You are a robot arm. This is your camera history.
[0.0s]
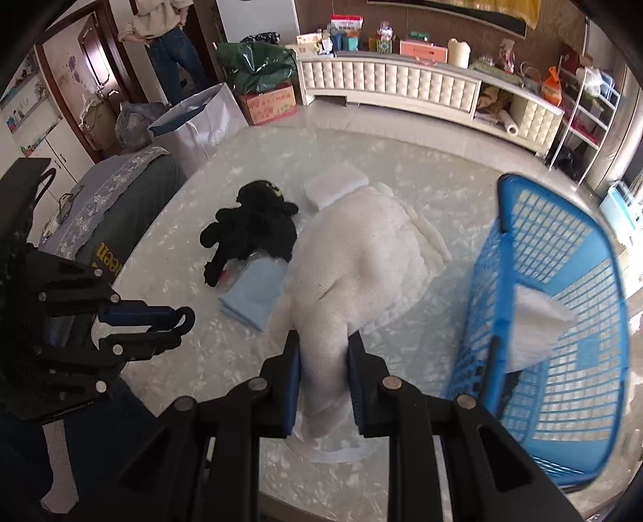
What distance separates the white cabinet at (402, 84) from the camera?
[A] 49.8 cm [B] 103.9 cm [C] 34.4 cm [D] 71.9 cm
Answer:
[B]
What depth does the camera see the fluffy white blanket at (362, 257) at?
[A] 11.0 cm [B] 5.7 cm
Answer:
[A]
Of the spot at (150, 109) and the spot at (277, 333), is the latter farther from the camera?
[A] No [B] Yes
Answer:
[A]
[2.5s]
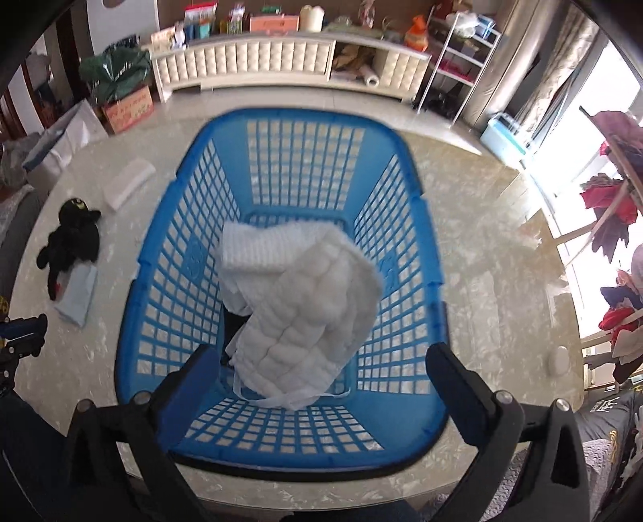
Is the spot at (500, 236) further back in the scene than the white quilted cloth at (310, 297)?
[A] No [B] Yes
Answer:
[B]
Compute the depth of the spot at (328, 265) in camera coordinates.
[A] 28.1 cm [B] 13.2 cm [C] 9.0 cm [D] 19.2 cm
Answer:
[D]
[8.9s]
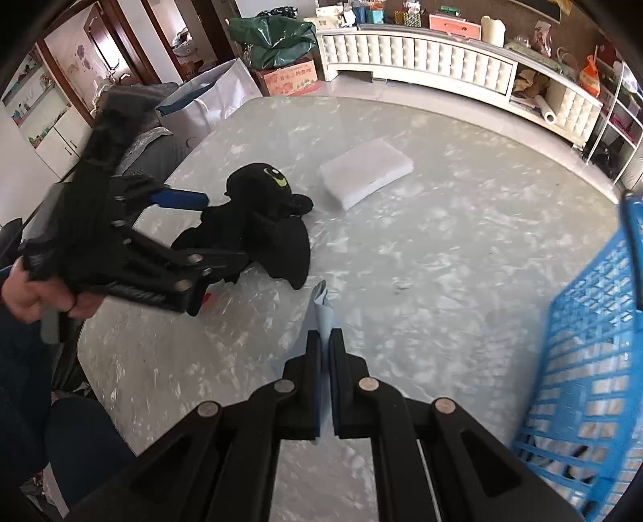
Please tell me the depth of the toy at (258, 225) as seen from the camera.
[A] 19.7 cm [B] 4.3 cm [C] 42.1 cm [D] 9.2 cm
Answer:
[A]
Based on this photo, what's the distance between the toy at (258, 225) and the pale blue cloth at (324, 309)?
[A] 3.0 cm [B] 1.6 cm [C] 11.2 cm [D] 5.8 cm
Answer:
[C]
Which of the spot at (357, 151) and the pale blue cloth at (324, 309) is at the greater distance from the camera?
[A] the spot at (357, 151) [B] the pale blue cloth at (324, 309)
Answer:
[A]
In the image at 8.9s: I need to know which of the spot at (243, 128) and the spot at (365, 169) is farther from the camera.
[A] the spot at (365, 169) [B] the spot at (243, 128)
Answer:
[B]
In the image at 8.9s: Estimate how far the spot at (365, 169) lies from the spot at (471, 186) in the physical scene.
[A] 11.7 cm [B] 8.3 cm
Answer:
[A]
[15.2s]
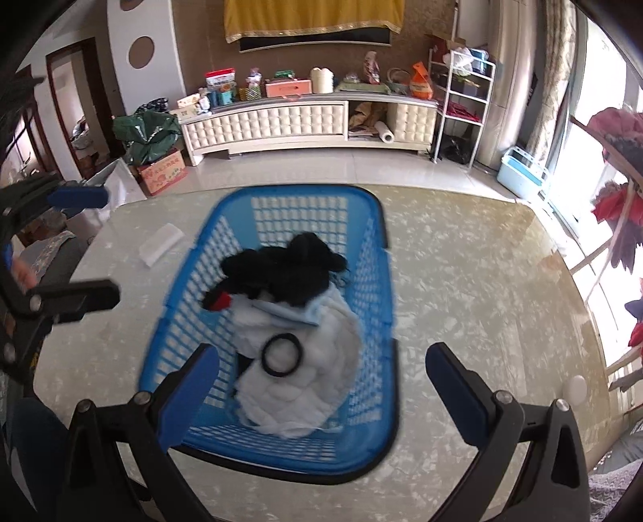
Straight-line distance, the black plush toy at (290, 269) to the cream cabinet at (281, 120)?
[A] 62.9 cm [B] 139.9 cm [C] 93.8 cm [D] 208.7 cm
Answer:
[B]
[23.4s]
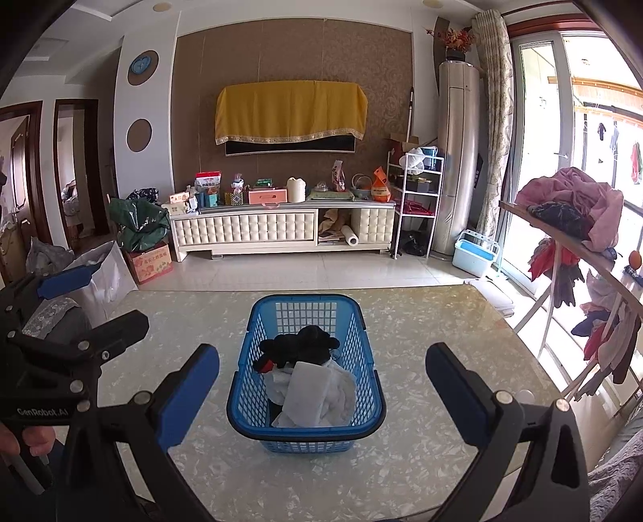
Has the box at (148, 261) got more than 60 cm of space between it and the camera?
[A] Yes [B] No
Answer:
[A]
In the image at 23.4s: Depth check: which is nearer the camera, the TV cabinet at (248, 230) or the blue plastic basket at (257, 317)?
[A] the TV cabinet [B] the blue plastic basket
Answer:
[B]
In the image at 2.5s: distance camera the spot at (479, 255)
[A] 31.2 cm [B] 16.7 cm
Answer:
[A]
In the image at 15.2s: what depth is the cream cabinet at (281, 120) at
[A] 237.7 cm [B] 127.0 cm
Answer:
[B]
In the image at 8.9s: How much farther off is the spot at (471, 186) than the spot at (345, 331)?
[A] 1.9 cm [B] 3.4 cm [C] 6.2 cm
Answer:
[B]
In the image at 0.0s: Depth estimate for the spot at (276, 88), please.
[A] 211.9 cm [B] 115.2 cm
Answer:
[B]
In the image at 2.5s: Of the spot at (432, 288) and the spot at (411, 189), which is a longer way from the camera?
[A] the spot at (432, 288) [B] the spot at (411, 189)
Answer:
[B]
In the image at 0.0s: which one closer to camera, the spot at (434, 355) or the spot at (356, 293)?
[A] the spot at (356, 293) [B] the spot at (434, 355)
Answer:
[A]
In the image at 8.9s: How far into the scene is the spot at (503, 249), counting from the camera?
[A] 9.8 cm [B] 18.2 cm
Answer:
[B]
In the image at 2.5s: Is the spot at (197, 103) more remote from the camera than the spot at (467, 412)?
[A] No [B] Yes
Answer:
[B]
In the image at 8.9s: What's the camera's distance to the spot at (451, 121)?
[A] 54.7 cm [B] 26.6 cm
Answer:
[B]
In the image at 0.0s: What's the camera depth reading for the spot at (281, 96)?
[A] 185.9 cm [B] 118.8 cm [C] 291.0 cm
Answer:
[B]
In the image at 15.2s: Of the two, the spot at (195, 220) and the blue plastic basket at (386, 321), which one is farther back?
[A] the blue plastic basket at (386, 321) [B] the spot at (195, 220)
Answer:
[B]
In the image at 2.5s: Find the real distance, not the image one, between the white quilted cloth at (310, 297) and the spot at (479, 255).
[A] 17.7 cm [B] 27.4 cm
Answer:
[B]
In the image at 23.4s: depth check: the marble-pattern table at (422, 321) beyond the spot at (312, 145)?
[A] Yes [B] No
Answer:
[B]
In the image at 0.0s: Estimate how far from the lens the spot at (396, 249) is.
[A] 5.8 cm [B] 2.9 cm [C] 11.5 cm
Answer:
[C]
